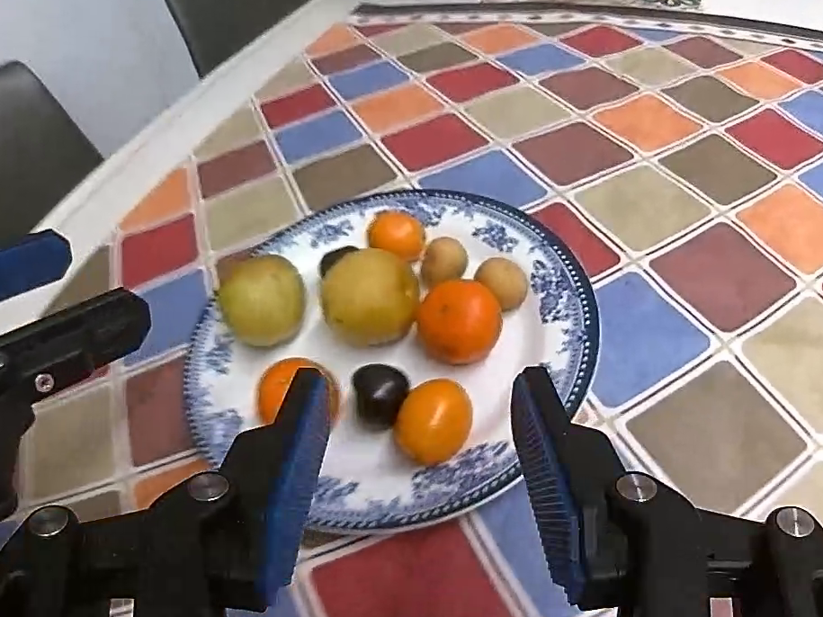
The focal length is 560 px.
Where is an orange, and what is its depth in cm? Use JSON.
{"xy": [459, 318], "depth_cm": 25.1}
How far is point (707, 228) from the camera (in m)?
0.308
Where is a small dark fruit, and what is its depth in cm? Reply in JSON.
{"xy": [379, 387], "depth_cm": 23.9}
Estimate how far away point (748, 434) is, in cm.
20.8
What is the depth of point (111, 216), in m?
0.435
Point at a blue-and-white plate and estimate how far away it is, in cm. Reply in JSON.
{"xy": [369, 488], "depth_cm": 21.6}
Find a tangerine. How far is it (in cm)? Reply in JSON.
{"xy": [269, 387], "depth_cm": 23.7}
